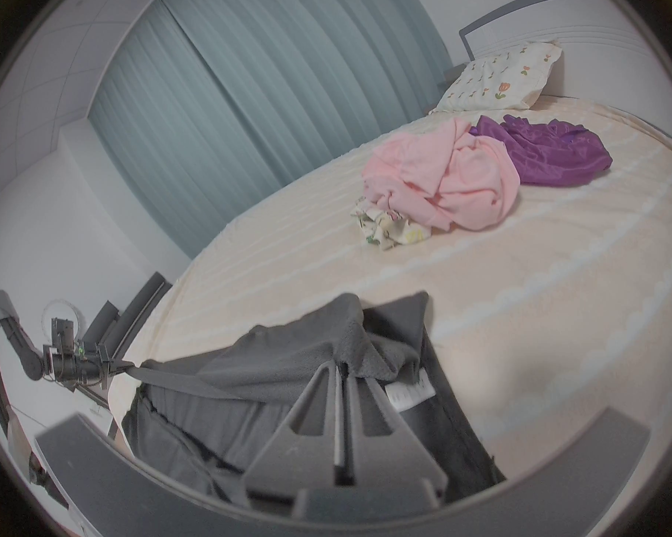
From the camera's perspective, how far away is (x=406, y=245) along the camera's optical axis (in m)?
0.218

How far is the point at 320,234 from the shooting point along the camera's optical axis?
13.95 inches

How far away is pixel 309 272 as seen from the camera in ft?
0.916

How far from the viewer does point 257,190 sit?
5.073ft

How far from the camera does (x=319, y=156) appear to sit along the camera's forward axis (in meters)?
1.339

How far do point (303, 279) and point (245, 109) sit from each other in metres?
1.608

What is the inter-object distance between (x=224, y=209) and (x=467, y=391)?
6.898ft

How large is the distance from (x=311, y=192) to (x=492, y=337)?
66.5cm

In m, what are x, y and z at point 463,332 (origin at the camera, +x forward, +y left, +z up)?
(0.122, -0.094, -0.048)

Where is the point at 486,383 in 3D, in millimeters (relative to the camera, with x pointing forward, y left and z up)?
(90, -95, -73)

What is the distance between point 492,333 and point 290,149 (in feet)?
5.305

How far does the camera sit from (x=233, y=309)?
319 mm

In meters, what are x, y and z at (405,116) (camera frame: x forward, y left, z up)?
(1.126, -0.516, 1.123)

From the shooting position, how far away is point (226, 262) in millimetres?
570

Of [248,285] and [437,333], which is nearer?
[437,333]

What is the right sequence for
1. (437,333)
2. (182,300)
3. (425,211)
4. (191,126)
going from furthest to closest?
(191,126)
(182,300)
(425,211)
(437,333)

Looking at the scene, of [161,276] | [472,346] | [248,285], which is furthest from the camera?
[161,276]

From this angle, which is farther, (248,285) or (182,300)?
(182,300)

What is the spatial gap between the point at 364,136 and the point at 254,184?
3.293ft

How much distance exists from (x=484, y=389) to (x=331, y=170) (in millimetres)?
894

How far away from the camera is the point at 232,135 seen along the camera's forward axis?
1230 millimetres

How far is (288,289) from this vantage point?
0.276m

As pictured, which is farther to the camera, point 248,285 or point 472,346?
point 248,285
